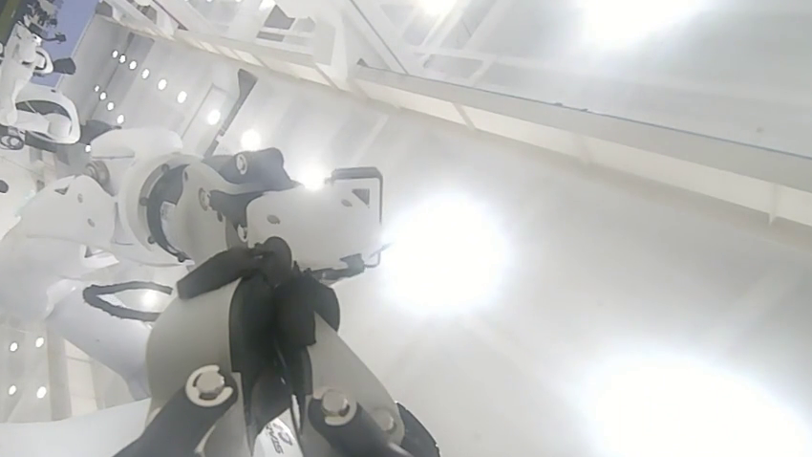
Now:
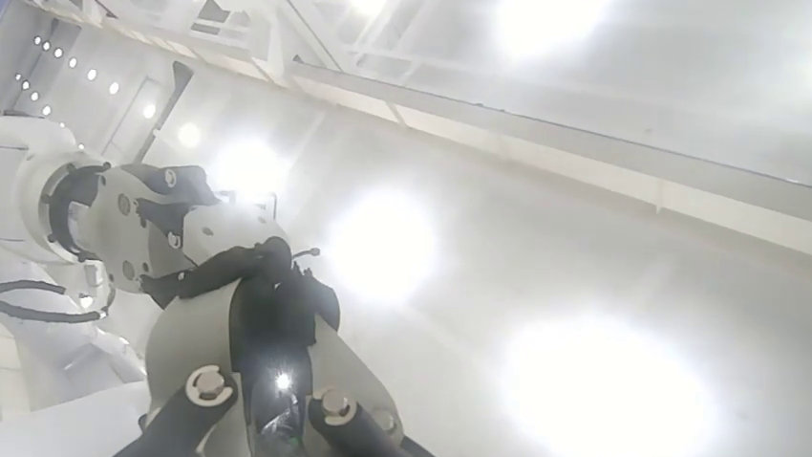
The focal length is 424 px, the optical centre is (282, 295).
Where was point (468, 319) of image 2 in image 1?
[538, 334]
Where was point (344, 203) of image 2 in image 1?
[405, 208]
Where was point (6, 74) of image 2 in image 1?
[86, 86]
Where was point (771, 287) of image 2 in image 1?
out of view
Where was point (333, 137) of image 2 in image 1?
[396, 141]
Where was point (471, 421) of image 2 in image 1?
[538, 443]
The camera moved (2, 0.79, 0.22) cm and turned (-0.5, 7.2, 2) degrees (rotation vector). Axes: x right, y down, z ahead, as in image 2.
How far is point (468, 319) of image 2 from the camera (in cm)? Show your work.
Match in image 1: (538, 334)
Lens distortion: small
With the camera's turn undone = (538, 334) rotated by (0.5, -7.2, -2) degrees = (471, 320)
Shift in x = 471 - 468 = 3 px, too small to triangulate
Depth: about 261.6 cm
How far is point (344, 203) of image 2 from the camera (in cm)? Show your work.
Match in image 1: (405, 208)
Lens distortion: small
With the camera's turn undone = (405, 208) rotated by (0.5, -7.2, -2) degrees = (346, 203)
Shift in x = 346 - 344 = 2 px, too small to triangulate
Depth: about 347.1 cm
